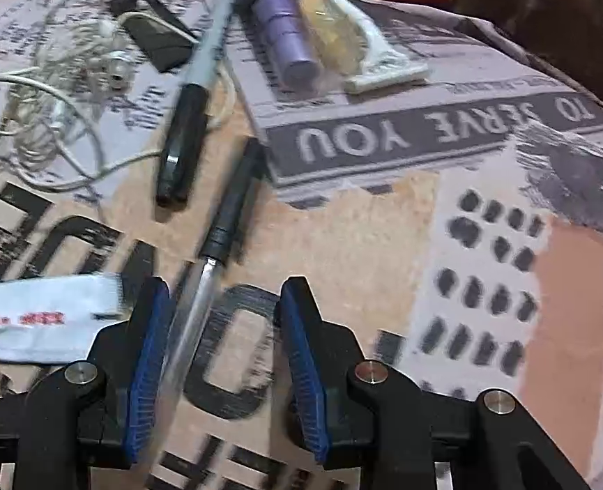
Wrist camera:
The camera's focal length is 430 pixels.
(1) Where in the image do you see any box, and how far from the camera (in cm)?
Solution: I can't tell, because I don't see any box.
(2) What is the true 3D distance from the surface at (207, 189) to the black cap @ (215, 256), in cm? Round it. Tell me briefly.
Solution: Estimated: 3 cm.
